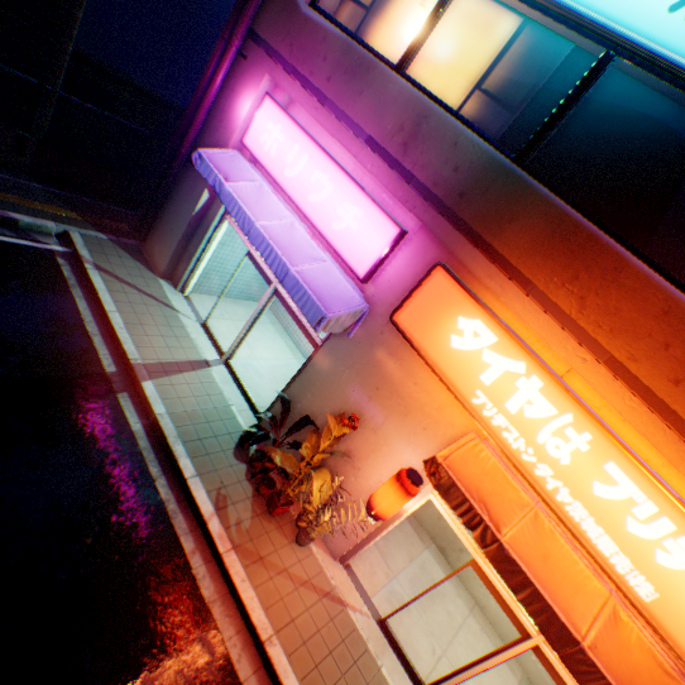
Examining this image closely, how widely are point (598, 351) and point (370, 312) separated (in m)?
3.53

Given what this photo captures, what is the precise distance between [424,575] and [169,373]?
688 cm

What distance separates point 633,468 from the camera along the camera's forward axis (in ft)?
15.1

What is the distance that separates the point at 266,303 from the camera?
29.3ft

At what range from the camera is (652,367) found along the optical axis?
14.6 ft

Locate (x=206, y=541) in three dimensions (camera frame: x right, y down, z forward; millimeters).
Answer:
(-2171, 3206, 6454)

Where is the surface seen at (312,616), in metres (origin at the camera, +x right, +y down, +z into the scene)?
(-0.47, 4.41, 6.36)

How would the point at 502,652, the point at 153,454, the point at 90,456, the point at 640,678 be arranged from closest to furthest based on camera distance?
the point at 640,678 → the point at 502,652 → the point at 90,456 → the point at 153,454

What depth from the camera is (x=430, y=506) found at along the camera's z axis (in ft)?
31.4

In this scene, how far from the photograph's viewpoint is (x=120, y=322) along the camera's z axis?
28.3 ft

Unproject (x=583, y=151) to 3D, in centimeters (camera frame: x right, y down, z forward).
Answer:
(332, -262, 555)

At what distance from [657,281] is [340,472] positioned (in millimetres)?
5559

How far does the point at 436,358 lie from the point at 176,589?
5039 millimetres

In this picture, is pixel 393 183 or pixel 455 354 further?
pixel 393 183

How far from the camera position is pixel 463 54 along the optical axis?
6.60 metres

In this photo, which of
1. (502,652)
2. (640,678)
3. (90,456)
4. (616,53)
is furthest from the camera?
(90,456)

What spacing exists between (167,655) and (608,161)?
8.63 m

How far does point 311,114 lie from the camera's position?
767 centimetres

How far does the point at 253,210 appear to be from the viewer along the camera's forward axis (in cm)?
808

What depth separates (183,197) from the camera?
396 inches

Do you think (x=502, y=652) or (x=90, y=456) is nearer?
(x=502, y=652)

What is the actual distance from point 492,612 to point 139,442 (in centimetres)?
817

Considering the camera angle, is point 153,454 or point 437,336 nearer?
point 437,336
